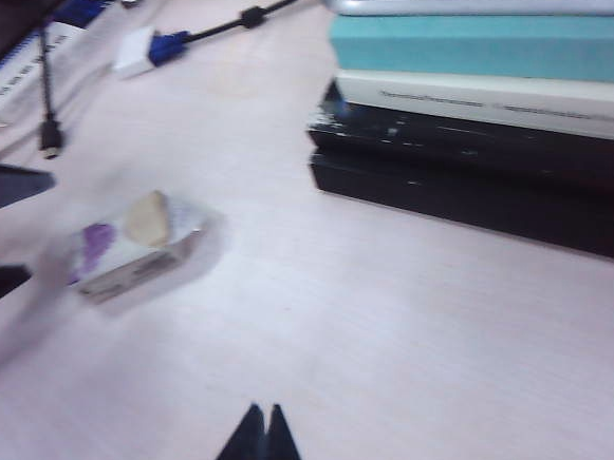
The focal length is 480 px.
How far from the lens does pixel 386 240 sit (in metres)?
0.291

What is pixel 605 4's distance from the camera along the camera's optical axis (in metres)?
0.195

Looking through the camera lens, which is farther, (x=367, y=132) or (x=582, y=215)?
(x=367, y=132)

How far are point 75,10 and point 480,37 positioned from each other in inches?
21.61

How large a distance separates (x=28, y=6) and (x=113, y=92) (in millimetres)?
318

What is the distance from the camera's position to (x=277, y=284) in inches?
11.86

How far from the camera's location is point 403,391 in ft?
0.789

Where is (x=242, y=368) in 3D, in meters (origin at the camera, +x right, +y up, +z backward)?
(-0.037, -0.080, -0.278)

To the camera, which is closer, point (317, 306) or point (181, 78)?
point (317, 306)

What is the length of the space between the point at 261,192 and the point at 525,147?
0.594 feet

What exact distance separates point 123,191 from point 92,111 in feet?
0.457

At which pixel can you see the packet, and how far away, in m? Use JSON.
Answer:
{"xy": [129, 245], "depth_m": 0.326}

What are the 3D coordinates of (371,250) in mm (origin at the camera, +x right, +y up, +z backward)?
(39, -13, -291)

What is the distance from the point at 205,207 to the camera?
1.182 ft

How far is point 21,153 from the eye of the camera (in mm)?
493

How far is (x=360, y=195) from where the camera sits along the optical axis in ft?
1.013

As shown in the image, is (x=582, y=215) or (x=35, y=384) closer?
(x=582, y=215)

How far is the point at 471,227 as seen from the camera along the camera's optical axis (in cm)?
27.7
